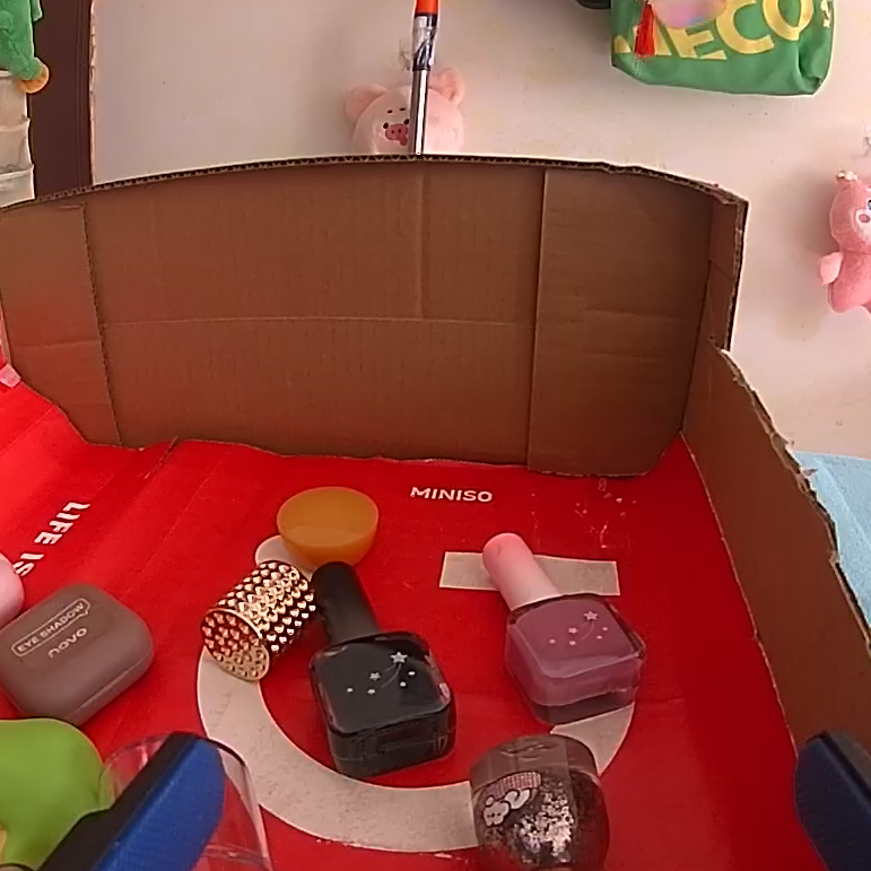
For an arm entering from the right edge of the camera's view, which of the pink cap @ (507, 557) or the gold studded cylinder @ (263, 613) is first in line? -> The pink cap
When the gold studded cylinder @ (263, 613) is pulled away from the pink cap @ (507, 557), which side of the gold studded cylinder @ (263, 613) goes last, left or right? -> Right
